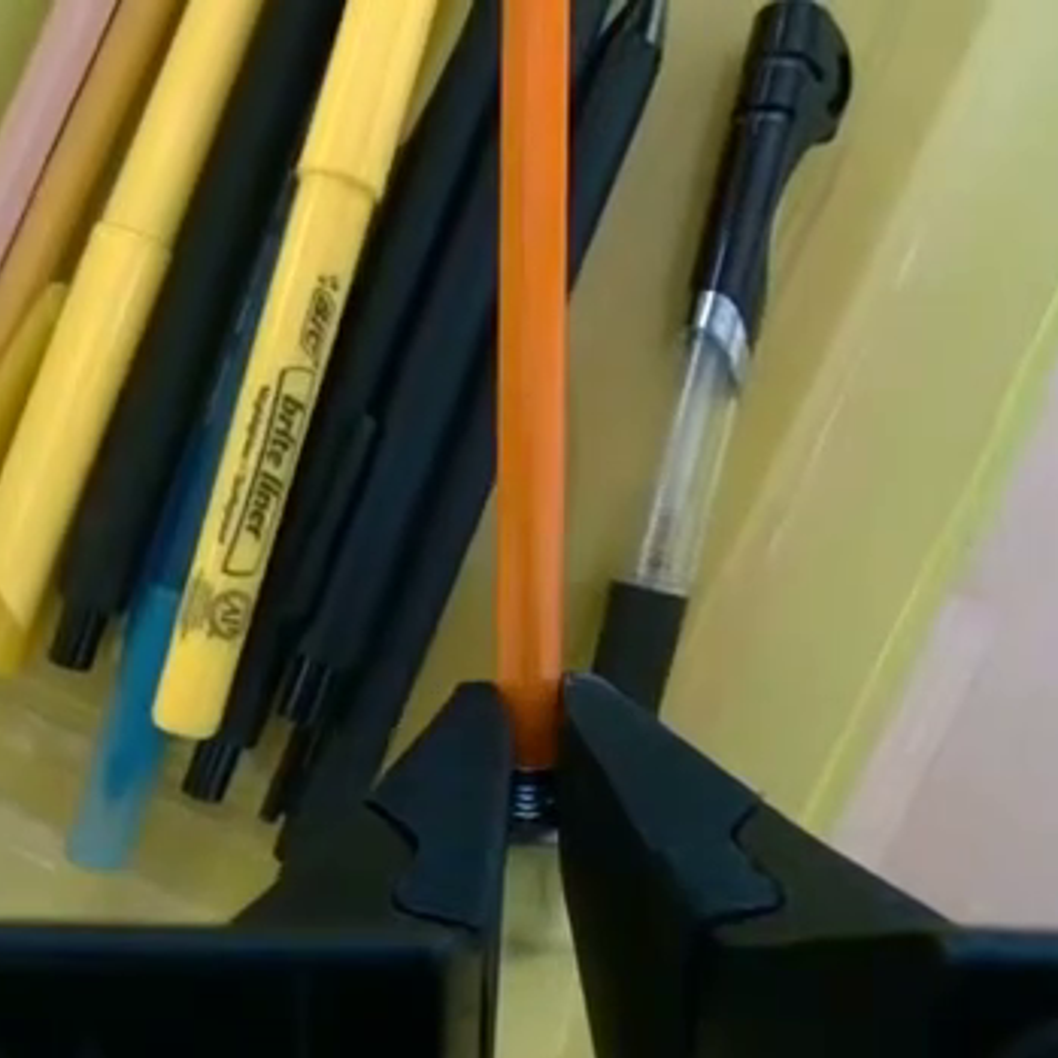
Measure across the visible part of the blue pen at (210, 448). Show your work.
Real size ≈ 9.7 cm
Endpoints: (97, 868), (274, 212)
Apparent size = √((274 − 97)² + (868 − 212)²) = 679 px
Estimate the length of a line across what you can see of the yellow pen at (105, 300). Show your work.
Real size ≈ 1.1 cm
Endpoints: (72, 288), (145, 315)
Apparent size = √((145 − 72)² + (315 − 288)²) = 78 px
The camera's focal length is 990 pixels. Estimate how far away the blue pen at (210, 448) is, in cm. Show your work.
Depth = focal length × real size ÷ apparent size = 990 × 9.7 ÷ 679 = 14.1 cm
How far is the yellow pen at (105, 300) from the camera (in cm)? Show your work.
Depth = focal length × real size ÷ apparent size = 990 × 1.1 ÷ 78 = 14.0 cm
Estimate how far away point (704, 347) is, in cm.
14.6
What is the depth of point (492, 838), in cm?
7.0
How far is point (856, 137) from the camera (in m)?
0.15
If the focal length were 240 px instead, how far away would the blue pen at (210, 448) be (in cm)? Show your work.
Depth = focal length × real size ÷ apparent size = 240 × 9.7 ÷ 679 = 3.4 cm
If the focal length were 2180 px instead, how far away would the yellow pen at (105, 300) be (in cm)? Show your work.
Depth = focal length × real size ÷ apparent size = 2180 × 1.1 ÷ 78 = 30.7 cm
